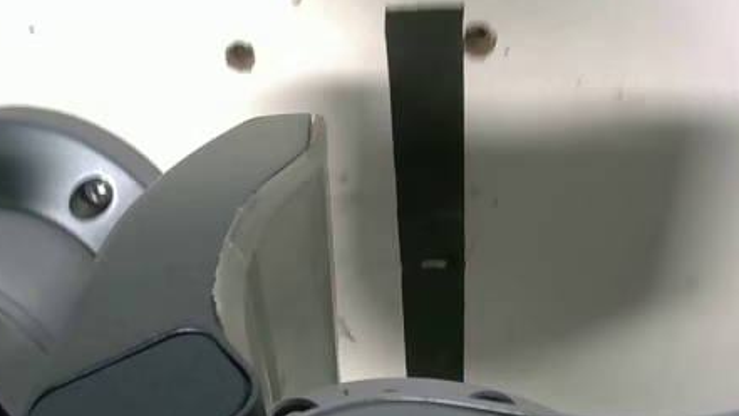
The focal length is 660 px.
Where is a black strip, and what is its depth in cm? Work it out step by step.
Position in the image: (426, 59)
Endpoints: (397, 193), (463, 193)
Size in the image = 463 - 397 = 66 px
True size ~ 1.9 cm
Depth = focal length * true size / size in the image = 660 * 1.9 / 66 = 19.0 cm
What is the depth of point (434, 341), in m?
0.222
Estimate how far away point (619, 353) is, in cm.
21.4
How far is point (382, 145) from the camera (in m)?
0.188
